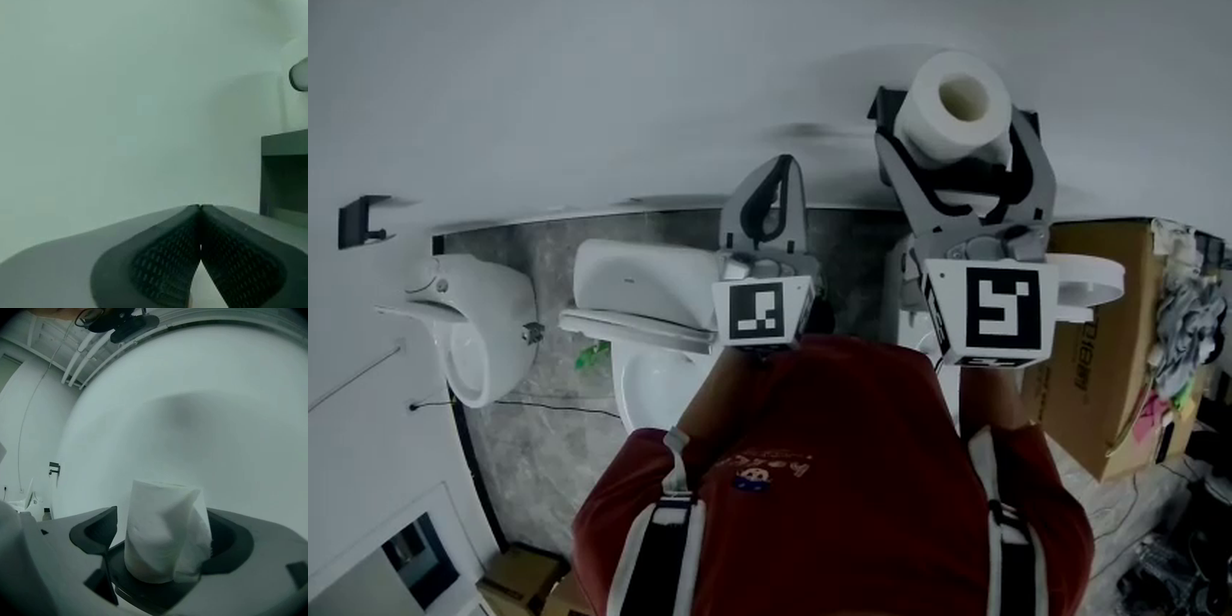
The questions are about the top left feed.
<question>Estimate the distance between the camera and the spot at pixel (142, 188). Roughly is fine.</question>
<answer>178 mm</answer>
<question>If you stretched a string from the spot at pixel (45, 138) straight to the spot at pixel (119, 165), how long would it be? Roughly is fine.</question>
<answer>71 mm</answer>
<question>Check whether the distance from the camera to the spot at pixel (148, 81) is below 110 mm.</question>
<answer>no</answer>
